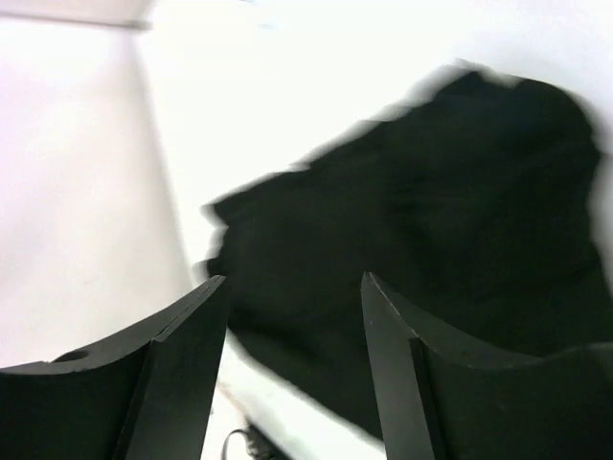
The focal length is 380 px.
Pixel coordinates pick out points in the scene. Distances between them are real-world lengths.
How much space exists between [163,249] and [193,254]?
0.062 metres

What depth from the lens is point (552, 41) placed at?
0.212 metres

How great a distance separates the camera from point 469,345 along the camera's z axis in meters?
0.077

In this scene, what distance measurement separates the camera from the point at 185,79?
0.672 meters

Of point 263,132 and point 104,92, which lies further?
point 104,92

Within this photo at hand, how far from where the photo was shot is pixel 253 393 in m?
0.664

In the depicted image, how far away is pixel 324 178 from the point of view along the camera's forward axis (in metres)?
0.351

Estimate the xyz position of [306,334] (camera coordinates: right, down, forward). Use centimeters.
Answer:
(-0.1, 10.7, 39.8)

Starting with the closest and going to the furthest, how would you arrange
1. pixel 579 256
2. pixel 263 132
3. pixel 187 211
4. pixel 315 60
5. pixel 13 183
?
pixel 579 256 < pixel 315 60 < pixel 263 132 < pixel 13 183 < pixel 187 211

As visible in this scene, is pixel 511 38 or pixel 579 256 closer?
pixel 579 256

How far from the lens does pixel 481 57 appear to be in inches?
9.67

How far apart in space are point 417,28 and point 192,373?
0.933 ft

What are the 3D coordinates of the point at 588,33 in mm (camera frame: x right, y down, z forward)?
(148, -105, 198)

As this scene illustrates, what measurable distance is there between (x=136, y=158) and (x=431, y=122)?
648mm

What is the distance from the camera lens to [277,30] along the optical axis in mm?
421

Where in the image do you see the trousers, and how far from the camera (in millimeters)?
(431,230), 239 millimeters

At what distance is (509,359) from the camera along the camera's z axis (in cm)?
6.4

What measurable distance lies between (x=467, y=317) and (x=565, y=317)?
0.054m
